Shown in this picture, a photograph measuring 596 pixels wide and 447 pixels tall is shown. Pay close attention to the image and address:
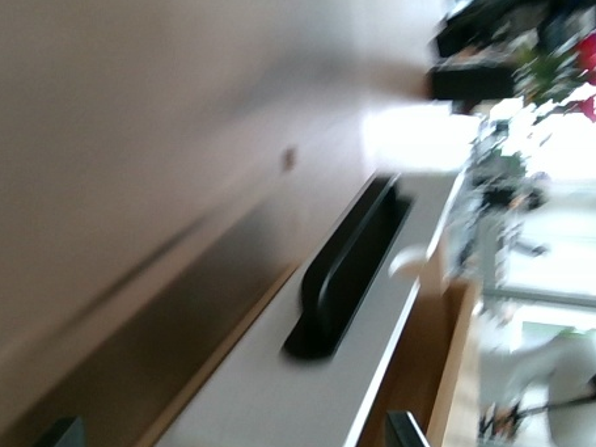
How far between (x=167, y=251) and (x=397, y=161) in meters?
0.738

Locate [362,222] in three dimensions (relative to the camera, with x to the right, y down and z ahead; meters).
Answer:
(0.042, -0.001, 0.338)

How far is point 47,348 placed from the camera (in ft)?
0.964

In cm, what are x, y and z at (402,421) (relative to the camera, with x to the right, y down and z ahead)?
(2.9, 5.5, 14.0)

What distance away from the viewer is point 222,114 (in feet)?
1.489

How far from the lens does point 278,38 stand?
54.6 centimetres

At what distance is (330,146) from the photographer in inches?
27.59

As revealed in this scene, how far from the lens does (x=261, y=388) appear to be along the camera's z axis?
24.9 cm

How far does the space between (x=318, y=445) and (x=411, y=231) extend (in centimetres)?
19.2

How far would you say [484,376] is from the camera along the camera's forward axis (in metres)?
0.987

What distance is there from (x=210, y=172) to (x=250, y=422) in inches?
10.11

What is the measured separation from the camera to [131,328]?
1.177 feet

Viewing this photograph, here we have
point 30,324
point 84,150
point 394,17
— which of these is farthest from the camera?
point 394,17

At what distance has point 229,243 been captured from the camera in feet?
1.562

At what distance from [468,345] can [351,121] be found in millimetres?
423

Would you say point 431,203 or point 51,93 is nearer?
point 51,93

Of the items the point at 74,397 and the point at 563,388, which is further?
the point at 563,388

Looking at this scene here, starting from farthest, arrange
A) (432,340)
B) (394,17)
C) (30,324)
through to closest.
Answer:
(394,17)
(432,340)
(30,324)

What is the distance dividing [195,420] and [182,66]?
27.6 centimetres

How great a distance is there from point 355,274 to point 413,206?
0.114m

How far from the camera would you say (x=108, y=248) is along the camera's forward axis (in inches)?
13.20

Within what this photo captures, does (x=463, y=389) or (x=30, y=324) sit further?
(x=463, y=389)

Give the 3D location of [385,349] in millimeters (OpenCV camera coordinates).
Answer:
(45, 65, 263)
